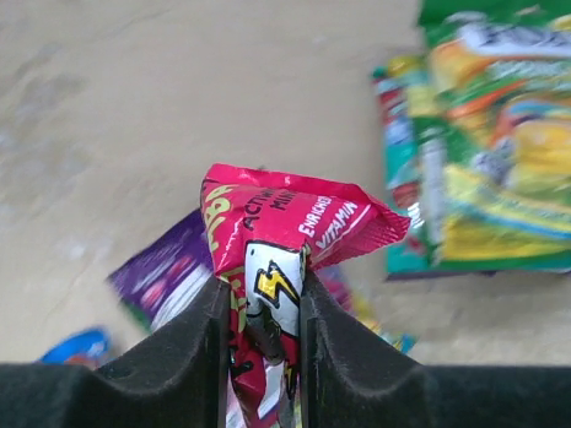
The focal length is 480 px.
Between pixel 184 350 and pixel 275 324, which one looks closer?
pixel 184 350

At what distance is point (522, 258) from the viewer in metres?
0.281

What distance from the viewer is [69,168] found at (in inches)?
15.80

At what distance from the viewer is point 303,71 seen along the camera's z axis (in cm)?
43.7

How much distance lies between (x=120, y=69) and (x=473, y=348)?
1.245 feet

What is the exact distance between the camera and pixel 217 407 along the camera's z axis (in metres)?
0.105

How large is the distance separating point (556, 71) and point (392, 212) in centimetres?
20.8

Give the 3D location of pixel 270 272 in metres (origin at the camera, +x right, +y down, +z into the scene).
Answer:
(-0.004, 0.015, 0.122)

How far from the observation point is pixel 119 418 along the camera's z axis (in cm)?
4.5

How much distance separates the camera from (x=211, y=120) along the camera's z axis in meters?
0.418

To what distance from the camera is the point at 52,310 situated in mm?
350

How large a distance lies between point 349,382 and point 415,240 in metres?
0.266

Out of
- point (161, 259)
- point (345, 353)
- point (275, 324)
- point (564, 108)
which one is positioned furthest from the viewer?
point (161, 259)

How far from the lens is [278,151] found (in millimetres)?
402

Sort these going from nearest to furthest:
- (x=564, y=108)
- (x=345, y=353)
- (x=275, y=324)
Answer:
1. (x=345, y=353)
2. (x=275, y=324)
3. (x=564, y=108)

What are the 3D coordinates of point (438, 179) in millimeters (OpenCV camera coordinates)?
(93, -21, 296)

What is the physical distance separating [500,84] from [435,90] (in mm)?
36

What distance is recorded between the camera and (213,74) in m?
0.439

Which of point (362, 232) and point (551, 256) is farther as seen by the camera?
point (551, 256)

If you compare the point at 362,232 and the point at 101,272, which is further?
the point at 101,272

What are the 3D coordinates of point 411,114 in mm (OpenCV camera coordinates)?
(83, -65, 323)

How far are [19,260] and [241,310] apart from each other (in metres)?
0.313

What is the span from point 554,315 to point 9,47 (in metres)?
0.529
